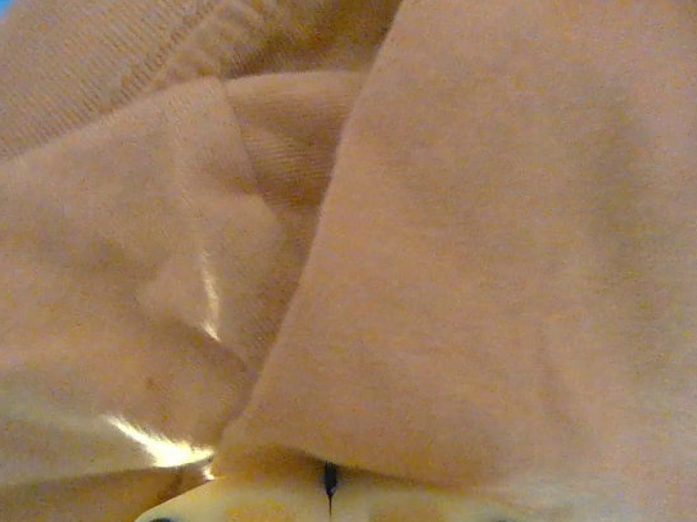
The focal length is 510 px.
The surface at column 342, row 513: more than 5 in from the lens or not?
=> No
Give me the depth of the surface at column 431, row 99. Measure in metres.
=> 0.084 m
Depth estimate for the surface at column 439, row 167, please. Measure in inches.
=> 3.3 in
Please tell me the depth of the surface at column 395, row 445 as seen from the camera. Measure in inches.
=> 3.1 in
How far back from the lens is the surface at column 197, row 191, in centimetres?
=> 8.4 cm
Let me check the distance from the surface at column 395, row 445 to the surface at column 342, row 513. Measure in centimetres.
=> 1.7 cm
